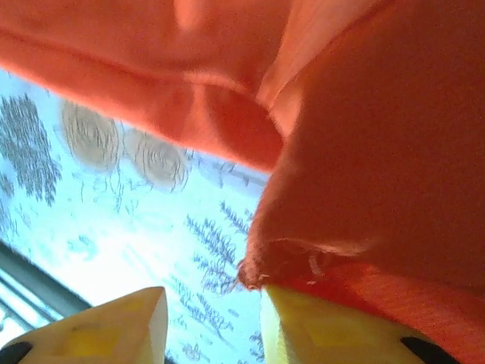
> In your own frame, how far and which ways do you need to move to touch the cloth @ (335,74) (centimetres)? A rough figure will do. Don't use digits.
Right by three centimetres, then up by six centimetres, then forward by one centimetre.
> In this wrist-cam shot, is the flowered desk cover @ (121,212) on the left or the right side of the fingers?
Left.
